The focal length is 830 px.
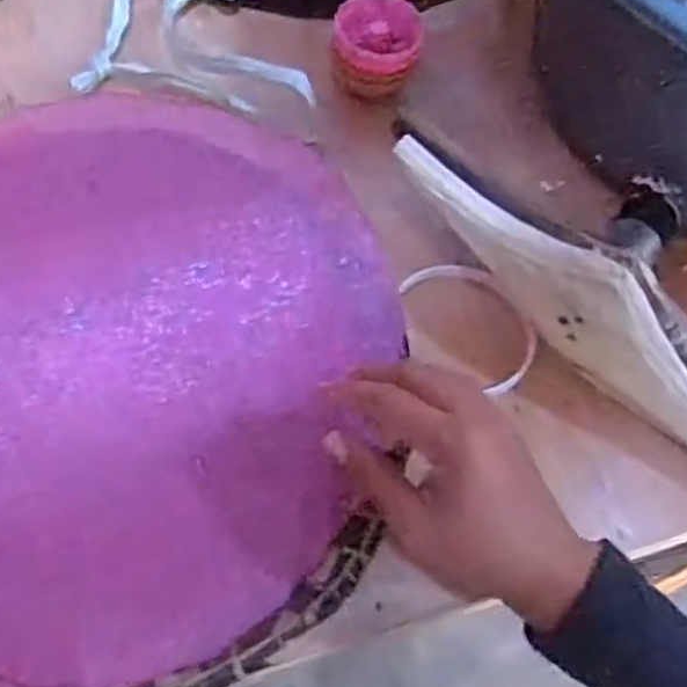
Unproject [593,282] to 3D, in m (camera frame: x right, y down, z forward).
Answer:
(0.133, -0.035, 0.461)

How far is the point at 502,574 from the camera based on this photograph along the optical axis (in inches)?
15.31

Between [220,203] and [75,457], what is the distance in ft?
0.588

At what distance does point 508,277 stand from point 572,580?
0.173m

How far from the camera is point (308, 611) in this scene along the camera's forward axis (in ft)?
1.399

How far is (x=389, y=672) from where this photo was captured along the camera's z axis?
1.286 meters

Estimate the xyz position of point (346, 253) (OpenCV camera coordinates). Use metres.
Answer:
(0.001, -0.056, 0.507)

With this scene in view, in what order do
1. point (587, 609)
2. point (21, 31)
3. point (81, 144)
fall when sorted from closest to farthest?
point (587, 609)
point (81, 144)
point (21, 31)

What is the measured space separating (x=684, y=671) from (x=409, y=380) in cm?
16.7

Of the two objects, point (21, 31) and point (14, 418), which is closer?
point (14, 418)

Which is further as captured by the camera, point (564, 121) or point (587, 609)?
point (564, 121)

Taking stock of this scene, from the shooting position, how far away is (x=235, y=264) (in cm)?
50.3

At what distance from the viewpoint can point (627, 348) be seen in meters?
0.471

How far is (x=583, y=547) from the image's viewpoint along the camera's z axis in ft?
1.296

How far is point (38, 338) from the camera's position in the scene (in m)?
0.473

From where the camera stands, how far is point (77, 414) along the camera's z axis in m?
0.458

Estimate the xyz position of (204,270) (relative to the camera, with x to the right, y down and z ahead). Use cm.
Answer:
(-8.6, -4.5, 50.1)

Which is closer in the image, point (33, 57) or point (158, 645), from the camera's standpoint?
point (158, 645)

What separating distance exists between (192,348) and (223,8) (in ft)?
0.974

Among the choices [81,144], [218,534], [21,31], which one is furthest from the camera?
[21,31]

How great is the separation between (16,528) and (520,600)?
0.813 feet

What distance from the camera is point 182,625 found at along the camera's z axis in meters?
0.422

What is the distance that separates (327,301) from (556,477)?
16.1 centimetres
